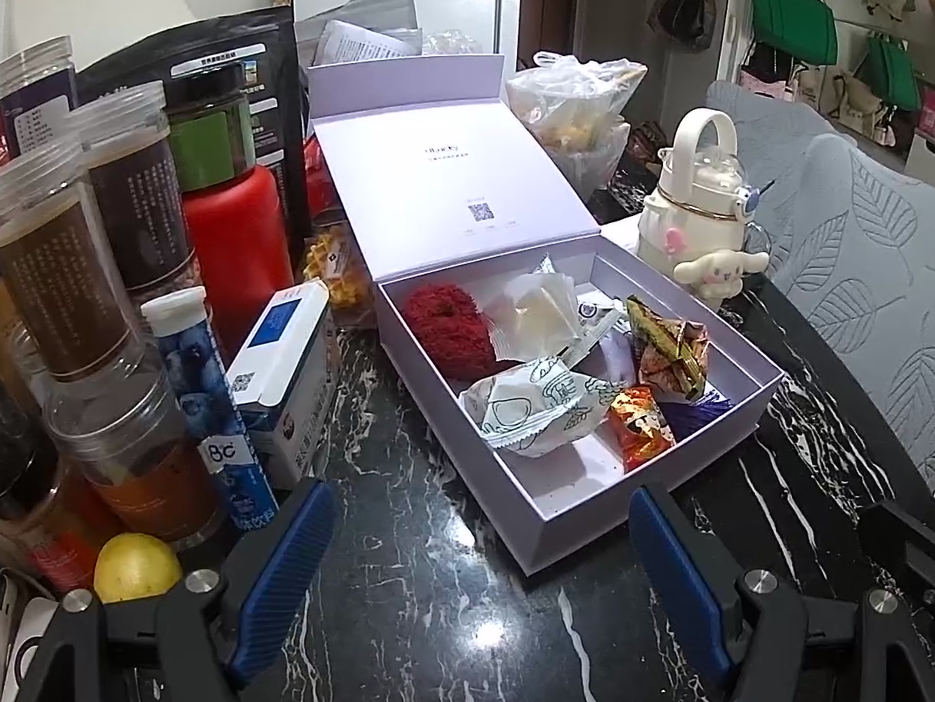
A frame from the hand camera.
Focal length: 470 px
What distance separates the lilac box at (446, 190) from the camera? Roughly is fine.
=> Approximately 40 cm.
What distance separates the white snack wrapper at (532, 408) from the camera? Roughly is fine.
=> Approximately 25 cm.
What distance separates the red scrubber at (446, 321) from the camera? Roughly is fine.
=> Approximately 32 cm.
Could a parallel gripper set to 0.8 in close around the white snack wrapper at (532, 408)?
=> no
